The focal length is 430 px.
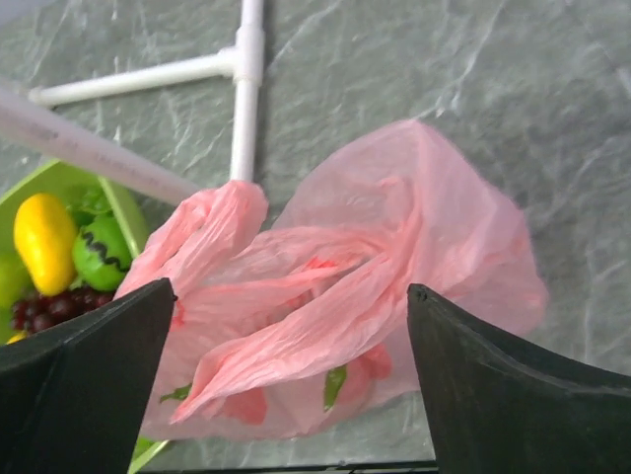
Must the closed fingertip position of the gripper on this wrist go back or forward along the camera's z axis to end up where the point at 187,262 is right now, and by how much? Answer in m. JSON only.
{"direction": "forward", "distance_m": 0.037}

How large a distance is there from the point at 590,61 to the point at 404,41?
175 millimetres

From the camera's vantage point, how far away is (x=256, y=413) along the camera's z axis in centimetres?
29.3

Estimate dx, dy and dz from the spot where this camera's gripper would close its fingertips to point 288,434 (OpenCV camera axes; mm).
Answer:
(-10, 127, 165)

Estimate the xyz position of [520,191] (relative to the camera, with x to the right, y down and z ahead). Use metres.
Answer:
(0.186, -0.042, 0.393)

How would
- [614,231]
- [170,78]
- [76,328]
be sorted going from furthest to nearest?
[170,78] → [614,231] → [76,328]

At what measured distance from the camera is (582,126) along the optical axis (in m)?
0.386

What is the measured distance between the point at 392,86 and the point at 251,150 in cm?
16.6

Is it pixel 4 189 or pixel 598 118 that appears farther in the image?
pixel 4 189

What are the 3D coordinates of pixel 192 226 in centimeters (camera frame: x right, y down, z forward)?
(-5.5, -0.5, 19.0)

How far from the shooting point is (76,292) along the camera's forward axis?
1.571ft

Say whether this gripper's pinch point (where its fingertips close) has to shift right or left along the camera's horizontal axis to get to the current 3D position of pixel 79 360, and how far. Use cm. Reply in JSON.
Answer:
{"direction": "left", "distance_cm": 3.9}

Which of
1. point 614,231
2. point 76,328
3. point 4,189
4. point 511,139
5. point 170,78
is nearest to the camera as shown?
point 76,328

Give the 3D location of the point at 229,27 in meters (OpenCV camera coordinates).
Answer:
(-0.111, -0.267, 0.539)

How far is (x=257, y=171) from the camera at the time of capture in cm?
48.7

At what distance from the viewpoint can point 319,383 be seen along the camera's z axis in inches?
11.89

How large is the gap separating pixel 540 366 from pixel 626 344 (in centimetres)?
34.8

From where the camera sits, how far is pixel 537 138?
39.6cm

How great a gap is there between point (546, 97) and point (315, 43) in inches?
9.88

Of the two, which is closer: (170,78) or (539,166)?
(539,166)

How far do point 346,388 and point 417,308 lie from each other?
201 millimetres

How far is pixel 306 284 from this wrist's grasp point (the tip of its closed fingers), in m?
0.107

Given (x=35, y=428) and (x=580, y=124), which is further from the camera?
(x=580, y=124)

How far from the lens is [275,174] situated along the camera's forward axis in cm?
47.9

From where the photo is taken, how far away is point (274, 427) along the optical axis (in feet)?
1.005

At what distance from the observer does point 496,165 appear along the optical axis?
1.325 ft

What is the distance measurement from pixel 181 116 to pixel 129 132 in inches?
3.31
